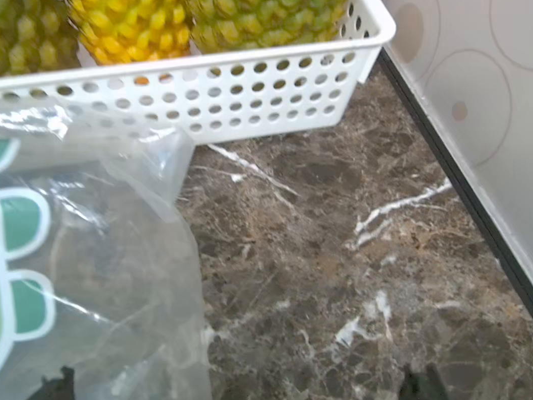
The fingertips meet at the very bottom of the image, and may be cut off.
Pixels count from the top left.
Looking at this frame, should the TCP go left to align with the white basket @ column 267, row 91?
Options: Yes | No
No
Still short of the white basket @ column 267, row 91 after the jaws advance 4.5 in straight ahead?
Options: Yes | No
Yes
